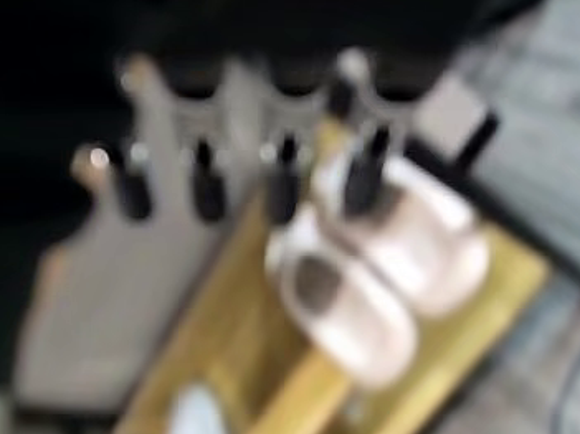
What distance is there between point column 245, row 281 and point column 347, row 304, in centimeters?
17.9 cm
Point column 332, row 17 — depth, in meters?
0.083 m
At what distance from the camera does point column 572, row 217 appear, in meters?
0.816 m
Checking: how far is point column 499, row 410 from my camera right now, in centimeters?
77.8 cm
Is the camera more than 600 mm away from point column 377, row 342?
no
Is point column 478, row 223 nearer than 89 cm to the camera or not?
yes
